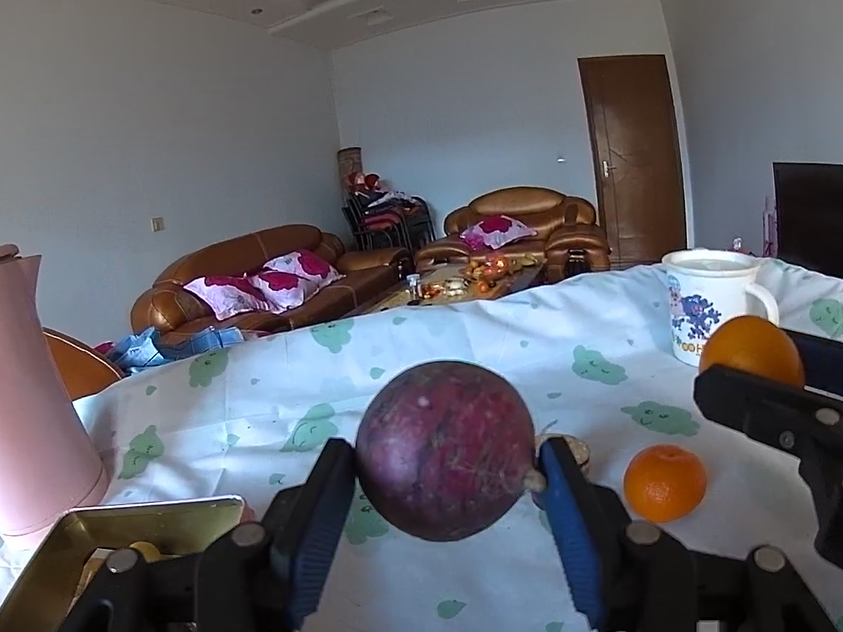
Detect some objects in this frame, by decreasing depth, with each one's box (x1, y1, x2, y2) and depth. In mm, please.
1. brown wooden door: [579, 55, 686, 267]; 3633 mm
2. brown leather sofa: [416, 187, 610, 282]; 3600 mm
3. pink and white pillow: [459, 215, 537, 251]; 3462 mm
4. pink and white pillow: [263, 250, 343, 286]; 3004 mm
5. pink and white pillow: [249, 270, 325, 313]; 2576 mm
6. pink and white pillow: [184, 276, 272, 321]; 2225 mm
7. wooden coffee table: [346, 261, 545, 317]; 2201 mm
8. brown leather sofa: [131, 225, 411, 337]; 2125 mm
9. white mug: [663, 249, 780, 366]; 334 mm

